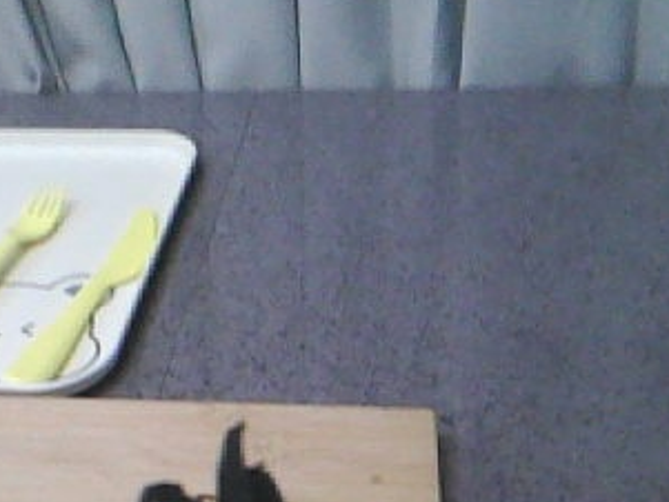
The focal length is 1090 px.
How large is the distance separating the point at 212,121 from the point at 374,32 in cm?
12.7

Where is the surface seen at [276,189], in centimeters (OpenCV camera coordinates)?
(-3.4, -3.6, 64.3)

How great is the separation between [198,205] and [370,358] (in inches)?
6.86

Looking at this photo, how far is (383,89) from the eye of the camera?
2.530 feet

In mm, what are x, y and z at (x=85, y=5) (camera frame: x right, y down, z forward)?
(-172, -171, 746)

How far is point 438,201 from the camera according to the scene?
24.77 inches

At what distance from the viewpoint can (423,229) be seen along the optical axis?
602 mm

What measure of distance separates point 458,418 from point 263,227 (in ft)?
0.607

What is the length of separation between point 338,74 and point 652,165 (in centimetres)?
22.0

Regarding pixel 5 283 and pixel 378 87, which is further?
pixel 378 87

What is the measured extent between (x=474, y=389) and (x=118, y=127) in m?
0.350

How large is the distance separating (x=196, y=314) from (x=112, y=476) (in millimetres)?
135

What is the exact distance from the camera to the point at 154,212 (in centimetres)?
61.0

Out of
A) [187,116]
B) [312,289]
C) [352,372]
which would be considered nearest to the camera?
[352,372]

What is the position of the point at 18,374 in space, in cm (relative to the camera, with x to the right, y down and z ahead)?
(-14.1, 5.5, 47.8)

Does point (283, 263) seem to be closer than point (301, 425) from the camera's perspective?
No

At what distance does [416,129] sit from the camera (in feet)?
2.336

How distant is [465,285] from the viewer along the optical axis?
554 millimetres

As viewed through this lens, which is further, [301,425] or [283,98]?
[283,98]

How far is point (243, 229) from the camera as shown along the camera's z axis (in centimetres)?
60.5

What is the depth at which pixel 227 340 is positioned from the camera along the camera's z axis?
1.685 feet

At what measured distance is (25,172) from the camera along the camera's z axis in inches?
26.02

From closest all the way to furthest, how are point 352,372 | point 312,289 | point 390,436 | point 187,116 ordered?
point 390,436 < point 352,372 < point 312,289 < point 187,116
